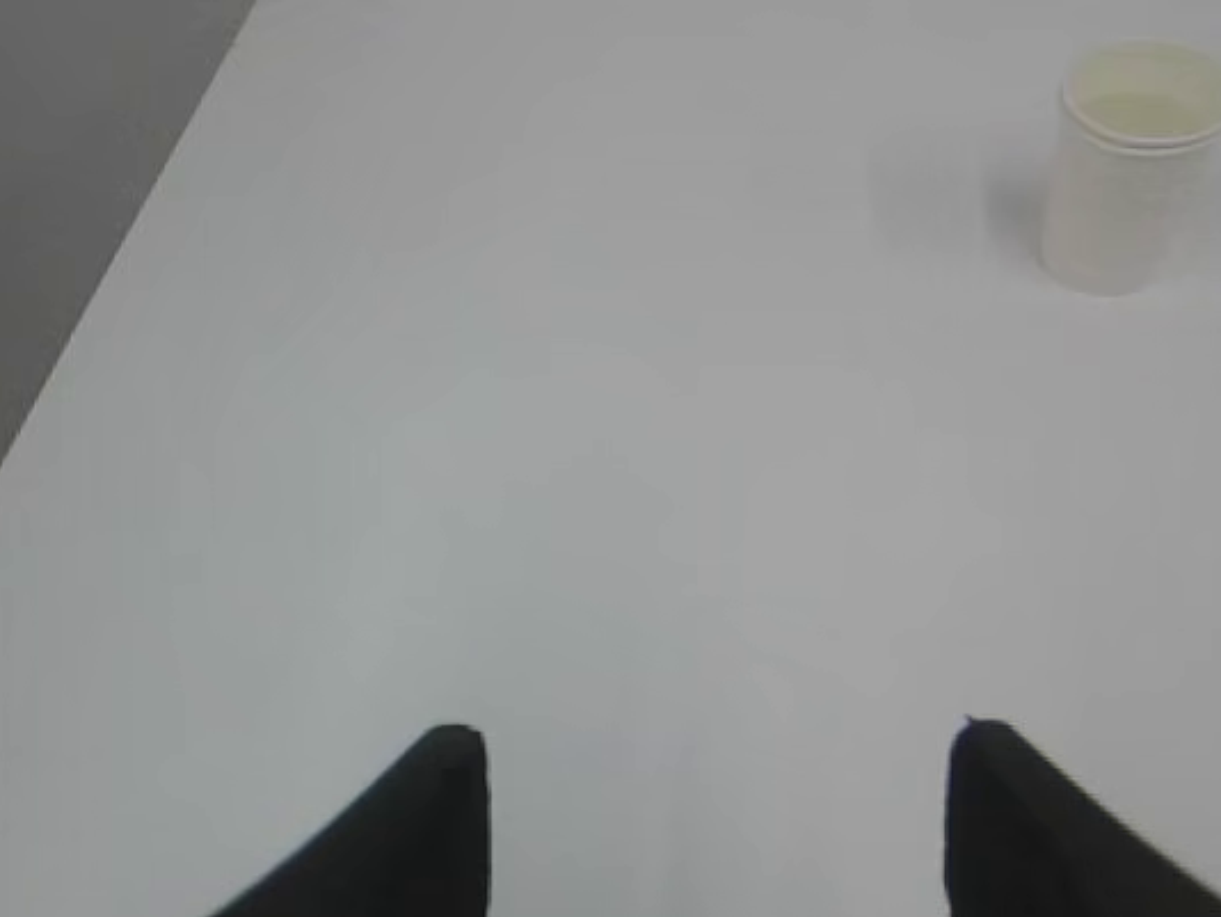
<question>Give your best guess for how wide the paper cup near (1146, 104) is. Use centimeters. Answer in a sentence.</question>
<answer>The paper cup near (1146, 104) has a width of 5.6 cm.</answer>
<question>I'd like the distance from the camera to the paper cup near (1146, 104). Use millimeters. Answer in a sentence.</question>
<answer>Relative to the camera, the paper cup near (1146, 104) sits at a depth of 473 mm.</answer>
